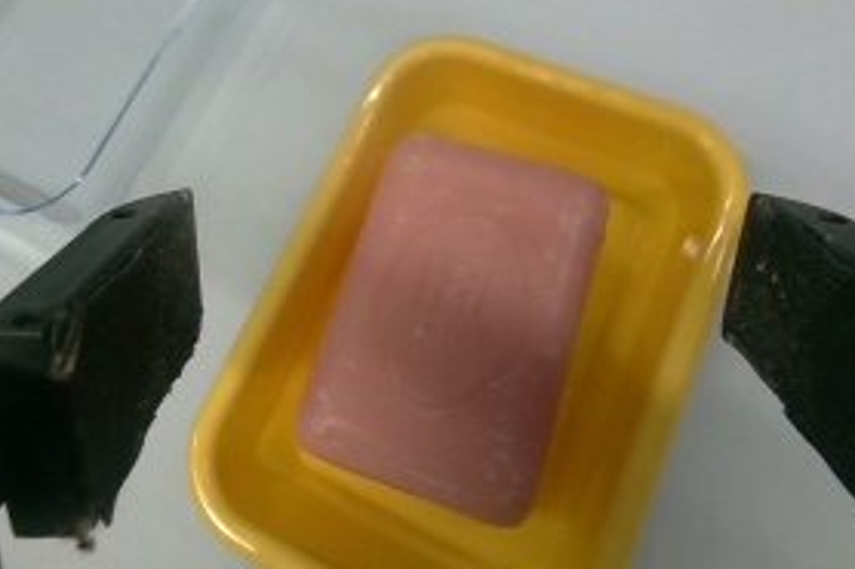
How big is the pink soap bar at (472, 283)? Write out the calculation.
Physical size: about 7.5 cm
Edges: (404, 490), (514, 157)
Size in the image = sqrt((514 - 404)^2 + (490 - 157)^2) = 351 px
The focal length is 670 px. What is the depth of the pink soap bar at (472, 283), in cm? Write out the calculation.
Distance from the camera = focal length * physical size / size in the image = 670 * 7.5 / 351 = 14.3 cm
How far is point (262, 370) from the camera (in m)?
0.155
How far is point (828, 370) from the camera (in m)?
0.076
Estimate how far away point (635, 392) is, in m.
0.145
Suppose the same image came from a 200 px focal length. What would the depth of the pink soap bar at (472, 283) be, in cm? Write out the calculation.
Distance from the camera = focal length * physical size / size in the image = 200 * 7.5 / 351 = 4.3 cm
